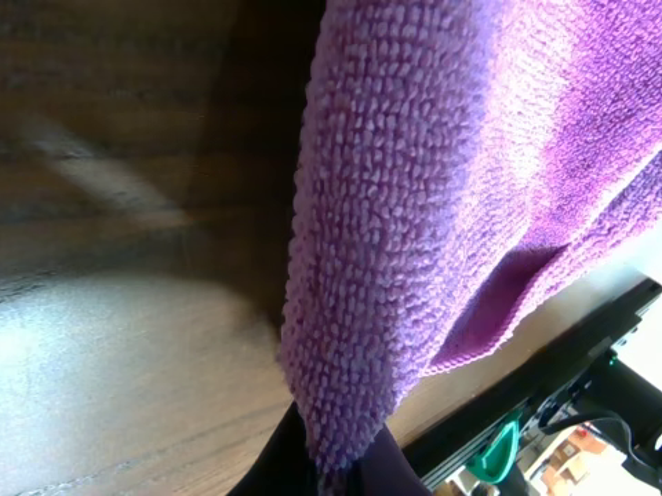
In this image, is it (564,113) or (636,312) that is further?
(636,312)

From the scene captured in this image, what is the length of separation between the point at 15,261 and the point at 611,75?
0.143m

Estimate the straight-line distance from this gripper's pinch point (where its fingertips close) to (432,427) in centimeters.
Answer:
21.9

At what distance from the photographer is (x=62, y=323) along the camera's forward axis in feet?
0.249

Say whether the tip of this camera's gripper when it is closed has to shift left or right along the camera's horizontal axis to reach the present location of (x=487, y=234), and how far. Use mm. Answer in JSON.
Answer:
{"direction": "right", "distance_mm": 46}

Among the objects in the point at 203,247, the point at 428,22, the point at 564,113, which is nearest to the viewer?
the point at 428,22

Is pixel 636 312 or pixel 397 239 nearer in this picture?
pixel 397 239

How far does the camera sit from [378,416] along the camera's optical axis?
0.257 feet

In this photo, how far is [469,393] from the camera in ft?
0.970

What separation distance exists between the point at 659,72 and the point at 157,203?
0.137 m

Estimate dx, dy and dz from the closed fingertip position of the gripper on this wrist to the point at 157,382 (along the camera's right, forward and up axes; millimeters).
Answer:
(-37, 5, 4)

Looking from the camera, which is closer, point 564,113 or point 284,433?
point 284,433

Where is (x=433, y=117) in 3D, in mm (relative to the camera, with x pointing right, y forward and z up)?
(16, 71, 21)

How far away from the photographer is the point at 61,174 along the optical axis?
2.43 inches

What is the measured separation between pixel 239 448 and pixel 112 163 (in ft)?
0.361

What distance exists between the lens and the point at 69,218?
2.60 inches

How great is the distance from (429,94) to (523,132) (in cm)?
5.8

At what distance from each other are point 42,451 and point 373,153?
0.292 ft

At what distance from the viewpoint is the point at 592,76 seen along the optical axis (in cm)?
11.8

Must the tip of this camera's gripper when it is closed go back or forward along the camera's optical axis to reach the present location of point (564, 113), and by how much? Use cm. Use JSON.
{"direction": "forward", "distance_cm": 2.9}

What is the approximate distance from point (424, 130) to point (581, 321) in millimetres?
401

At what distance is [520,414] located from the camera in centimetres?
34.0

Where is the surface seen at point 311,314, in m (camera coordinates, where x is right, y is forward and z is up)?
(-0.004, 0.081, -0.012)

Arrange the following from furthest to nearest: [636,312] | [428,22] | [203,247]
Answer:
[636,312], [203,247], [428,22]

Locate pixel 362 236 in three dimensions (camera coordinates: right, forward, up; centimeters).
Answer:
(0.5, 7.6, 0.2)

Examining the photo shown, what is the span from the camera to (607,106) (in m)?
0.129

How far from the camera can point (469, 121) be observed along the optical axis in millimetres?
75
